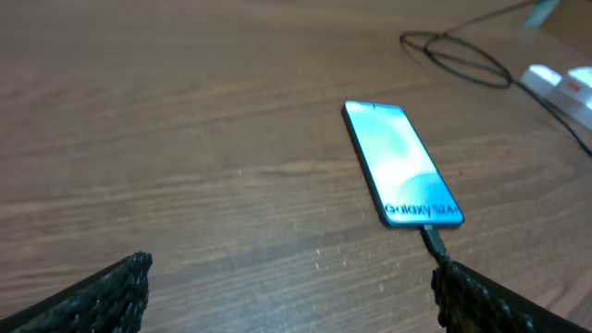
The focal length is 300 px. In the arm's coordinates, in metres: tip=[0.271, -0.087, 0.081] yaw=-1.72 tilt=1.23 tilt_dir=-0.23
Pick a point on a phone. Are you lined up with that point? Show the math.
Phone: at (412, 195)
Going straight down, the gripper lands: below the picture
Offset right in the picture: about 0.122 m
Offset up in the picture: about 0.118 m
Picture right, in the arm's axes = (cos(yaw), sin(yaw)) = (cos(-1.72), sin(-1.72)) = (-0.149, -0.989)
Picture up, in the arm's axes = (-sin(yaw), cos(yaw)) = (0.989, -0.149)
Move = offset right * picture right + offset up * picture up = 0.122 * (-0.149, -0.989) + 0.118 * (0.989, -0.149) = (0.099, -0.138) m
Goal = tip + move = (0.271, -0.087) + (0.099, -0.138) = (0.370, -0.225) m
Length of the move = sqrt(0.099^2 + (-0.138)^2) = 0.170 m
Lined up (within 0.02 m)? 0.170 >= 0.02, so no
